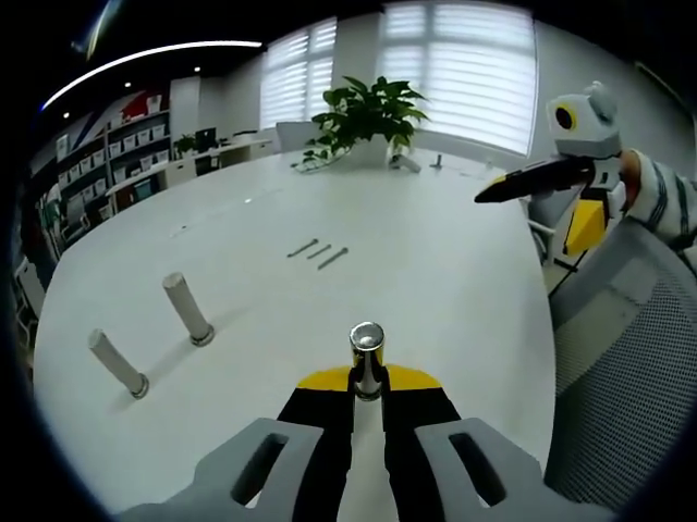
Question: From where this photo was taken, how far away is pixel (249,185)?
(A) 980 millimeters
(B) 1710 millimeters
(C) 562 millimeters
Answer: (C) 562 millimeters

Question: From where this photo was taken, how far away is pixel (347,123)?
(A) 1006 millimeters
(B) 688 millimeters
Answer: (B) 688 millimeters

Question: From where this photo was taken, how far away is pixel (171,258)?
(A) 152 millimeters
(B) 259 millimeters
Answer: (B) 259 millimeters

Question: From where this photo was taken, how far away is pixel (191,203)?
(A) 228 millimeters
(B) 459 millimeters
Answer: (B) 459 millimeters

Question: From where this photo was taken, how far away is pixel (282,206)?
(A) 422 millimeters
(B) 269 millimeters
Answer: (A) 422 millimeters

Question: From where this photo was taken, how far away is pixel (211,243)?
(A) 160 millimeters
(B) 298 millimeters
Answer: (B) 298 millimeters

